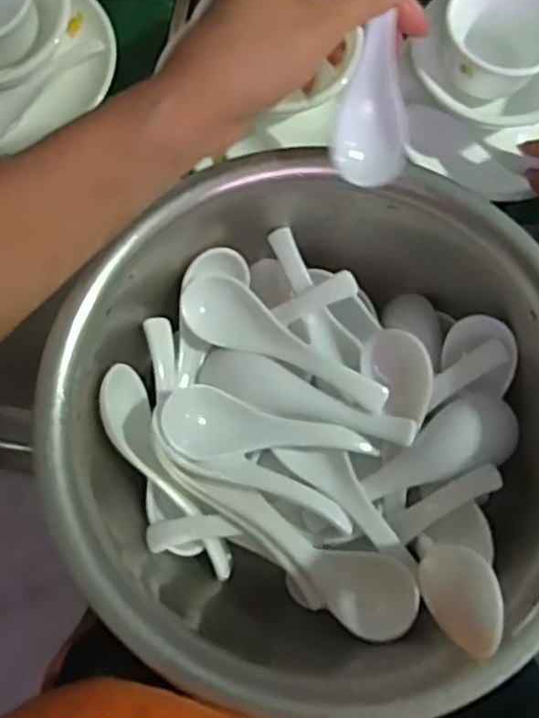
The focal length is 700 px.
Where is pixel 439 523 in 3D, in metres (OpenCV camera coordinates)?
(0.083, 0.078, 0.360)

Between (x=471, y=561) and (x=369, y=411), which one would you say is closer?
(x=471, y=561)

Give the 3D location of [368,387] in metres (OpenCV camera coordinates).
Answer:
(0.052, 0.013, 0.375)

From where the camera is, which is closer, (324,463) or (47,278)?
(47,278)

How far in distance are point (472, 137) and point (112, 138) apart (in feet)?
0.979

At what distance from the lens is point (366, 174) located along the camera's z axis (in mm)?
338

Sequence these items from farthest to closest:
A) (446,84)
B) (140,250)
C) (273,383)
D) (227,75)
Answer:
(446,84) → (273,383) → (140,250) → (227,75)

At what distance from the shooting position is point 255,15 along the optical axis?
0.260 metres

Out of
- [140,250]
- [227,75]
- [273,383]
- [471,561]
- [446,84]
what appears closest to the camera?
[227,75]

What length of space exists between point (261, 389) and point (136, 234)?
0.108 metres

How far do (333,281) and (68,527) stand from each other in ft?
0.603

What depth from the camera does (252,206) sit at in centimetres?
39.7

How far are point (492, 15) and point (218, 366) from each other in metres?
0.305

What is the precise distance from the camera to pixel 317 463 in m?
0.377

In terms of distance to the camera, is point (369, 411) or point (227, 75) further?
point (369, 411)

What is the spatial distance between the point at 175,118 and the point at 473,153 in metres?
0.282

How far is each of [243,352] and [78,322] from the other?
0.096m

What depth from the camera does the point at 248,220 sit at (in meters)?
0.398

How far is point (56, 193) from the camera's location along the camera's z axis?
271mm

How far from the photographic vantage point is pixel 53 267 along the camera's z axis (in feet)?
0.969

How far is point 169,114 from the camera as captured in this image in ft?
0.847

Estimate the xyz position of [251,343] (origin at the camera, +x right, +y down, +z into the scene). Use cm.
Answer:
(-1.0, -1.0, 38.7)

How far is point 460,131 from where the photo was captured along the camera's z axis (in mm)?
471
